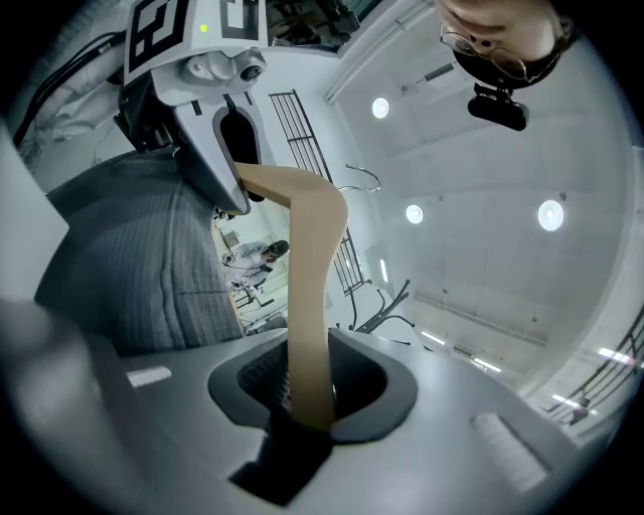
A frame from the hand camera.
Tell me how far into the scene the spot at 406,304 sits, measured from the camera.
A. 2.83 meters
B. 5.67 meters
B
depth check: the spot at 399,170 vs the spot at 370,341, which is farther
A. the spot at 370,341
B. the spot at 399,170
B
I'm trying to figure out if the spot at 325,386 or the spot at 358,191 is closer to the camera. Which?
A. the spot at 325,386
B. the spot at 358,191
A
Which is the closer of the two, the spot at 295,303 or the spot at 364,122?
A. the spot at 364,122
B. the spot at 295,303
B
